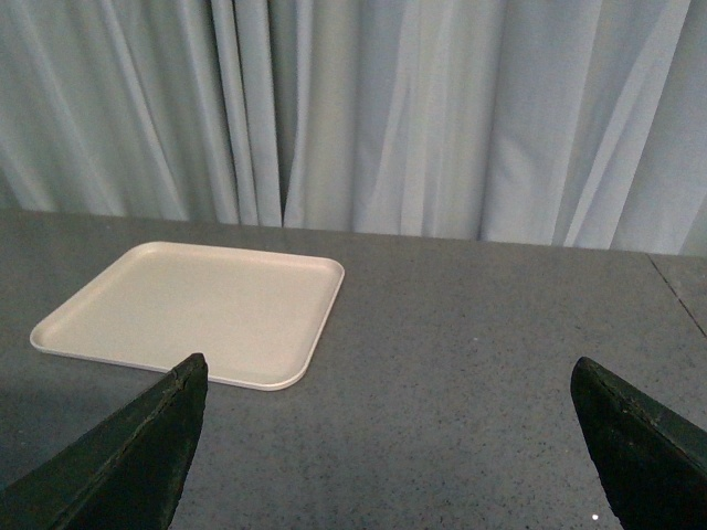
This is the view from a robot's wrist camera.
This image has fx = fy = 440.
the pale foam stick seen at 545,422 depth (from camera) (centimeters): not in view
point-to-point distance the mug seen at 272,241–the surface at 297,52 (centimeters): not in frame
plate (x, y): 200,310
